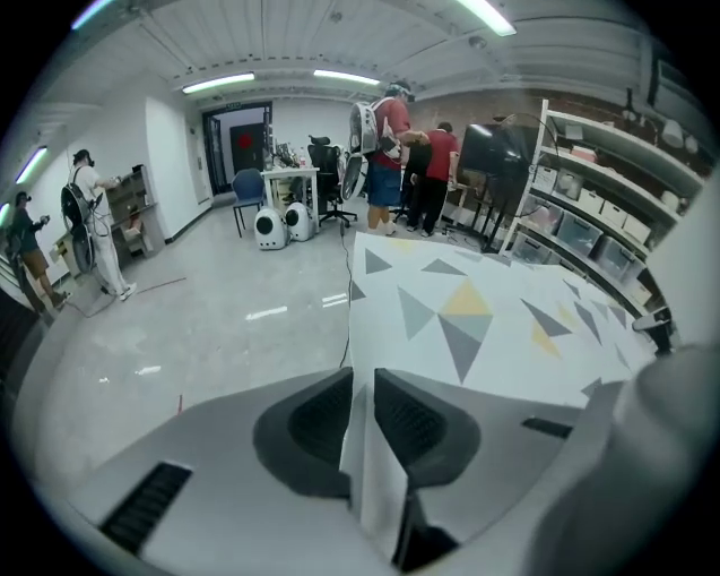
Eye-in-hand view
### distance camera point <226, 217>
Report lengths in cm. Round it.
268 centimeters.

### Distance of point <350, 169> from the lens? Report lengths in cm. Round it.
138 centimeters.

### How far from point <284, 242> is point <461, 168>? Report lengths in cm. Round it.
277 centimeters.

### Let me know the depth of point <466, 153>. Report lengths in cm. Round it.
190 centimeters.

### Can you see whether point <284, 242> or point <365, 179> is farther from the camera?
Point <284, 242>.

